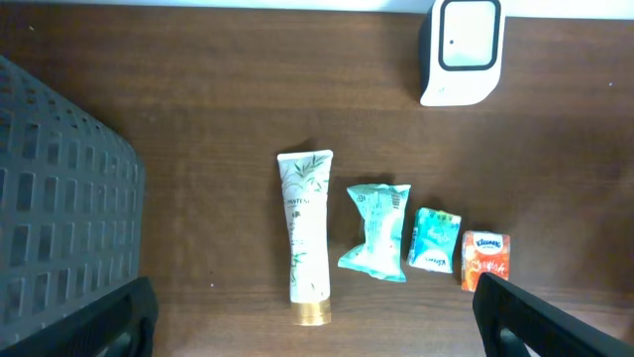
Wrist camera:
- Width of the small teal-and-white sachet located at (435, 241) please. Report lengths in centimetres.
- about 5.3 centimetres
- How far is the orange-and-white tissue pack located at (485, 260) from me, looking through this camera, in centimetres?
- about 40.7 centimetres
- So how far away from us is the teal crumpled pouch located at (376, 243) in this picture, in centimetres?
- about 38.4 centimetres
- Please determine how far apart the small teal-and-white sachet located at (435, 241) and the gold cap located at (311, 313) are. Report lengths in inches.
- about 6.9 inches
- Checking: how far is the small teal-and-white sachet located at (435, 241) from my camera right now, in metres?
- about 0.400 metres
